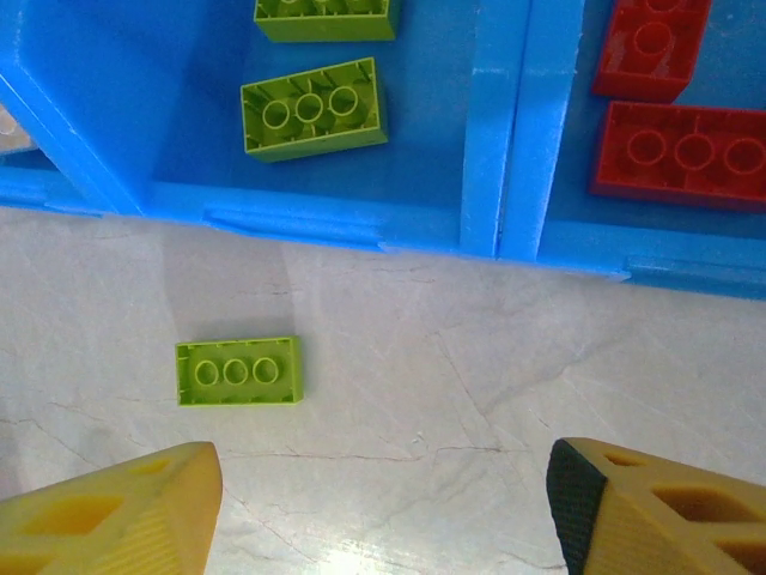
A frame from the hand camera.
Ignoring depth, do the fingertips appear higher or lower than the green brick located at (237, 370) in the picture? The fingertips are lower in the picture.
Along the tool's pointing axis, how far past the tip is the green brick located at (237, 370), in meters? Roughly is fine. That'd be 0.12 m.
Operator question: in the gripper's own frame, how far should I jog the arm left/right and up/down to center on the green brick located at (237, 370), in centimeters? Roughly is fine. You'd move 7 cm to the left and 7 cm down.
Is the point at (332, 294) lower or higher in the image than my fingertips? The point at (332, 294) is higher in the image.
